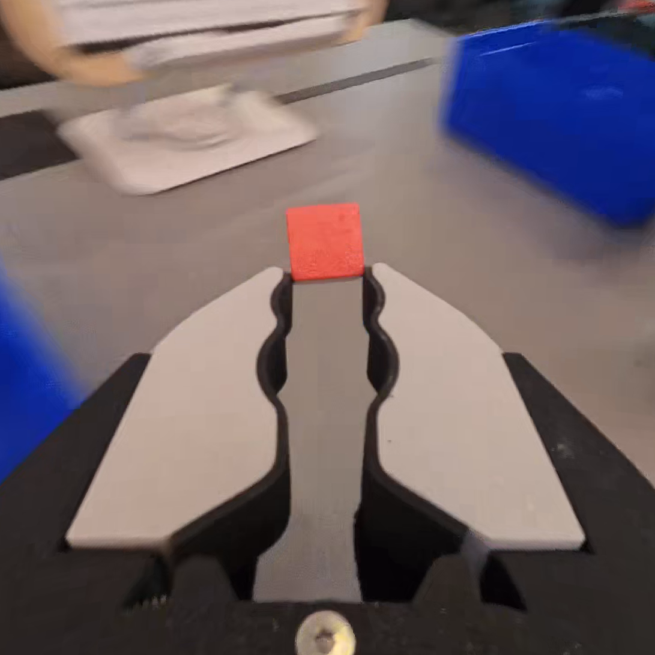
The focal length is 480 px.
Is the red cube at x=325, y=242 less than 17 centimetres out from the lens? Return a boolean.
true

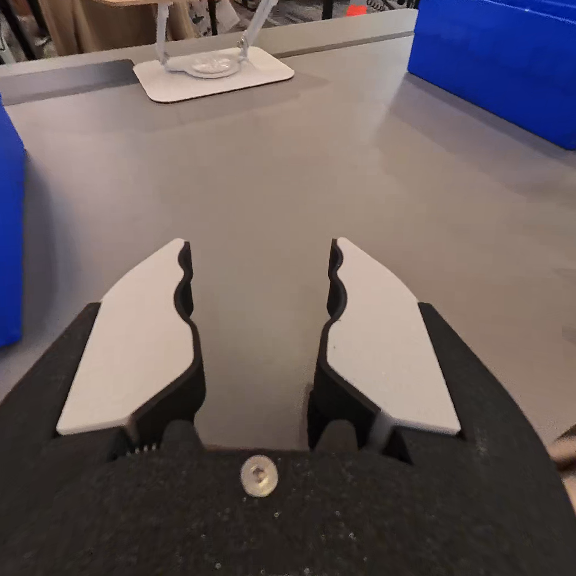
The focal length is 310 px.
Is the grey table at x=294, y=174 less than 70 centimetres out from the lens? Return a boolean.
true

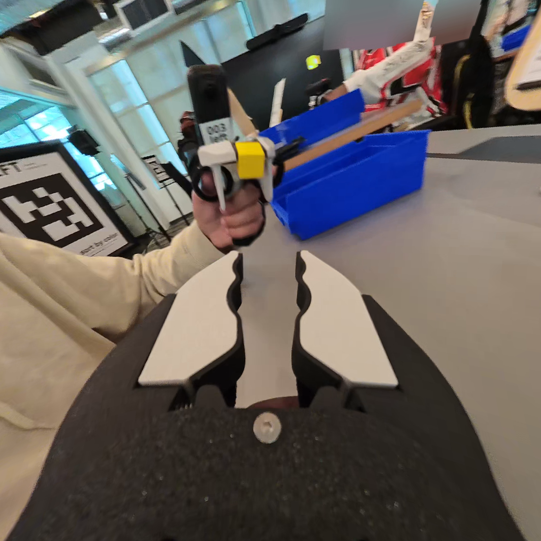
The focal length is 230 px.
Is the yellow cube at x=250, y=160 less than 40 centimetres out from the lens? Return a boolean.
true

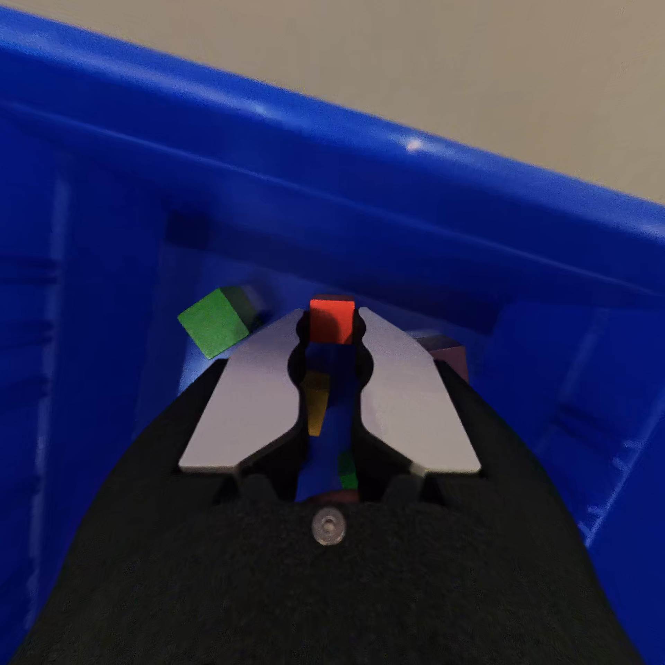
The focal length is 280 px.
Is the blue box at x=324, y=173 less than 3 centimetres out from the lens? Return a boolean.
false

